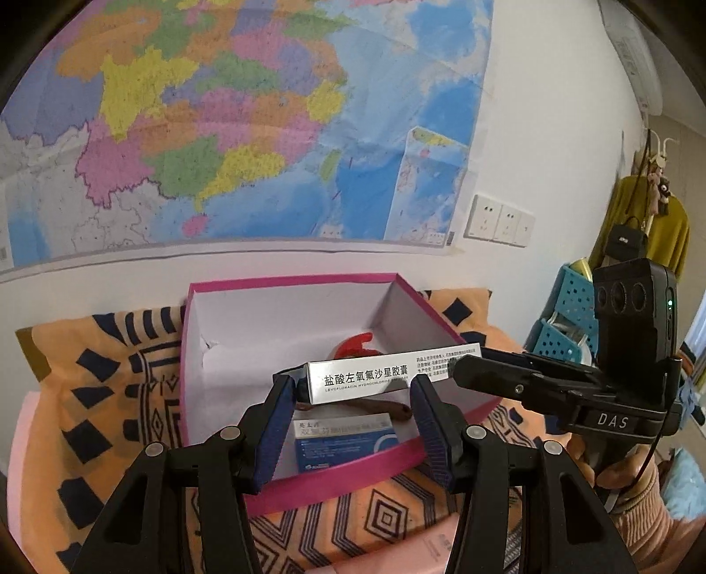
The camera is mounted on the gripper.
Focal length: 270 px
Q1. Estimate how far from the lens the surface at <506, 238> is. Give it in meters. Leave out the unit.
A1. 0.522

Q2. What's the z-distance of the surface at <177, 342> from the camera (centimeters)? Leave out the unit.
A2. 31.6

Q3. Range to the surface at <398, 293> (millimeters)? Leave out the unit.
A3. 404

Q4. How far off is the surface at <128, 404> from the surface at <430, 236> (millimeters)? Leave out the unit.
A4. 525

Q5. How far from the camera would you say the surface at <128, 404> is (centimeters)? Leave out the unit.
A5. 23.7

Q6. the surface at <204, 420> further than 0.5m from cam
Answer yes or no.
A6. No

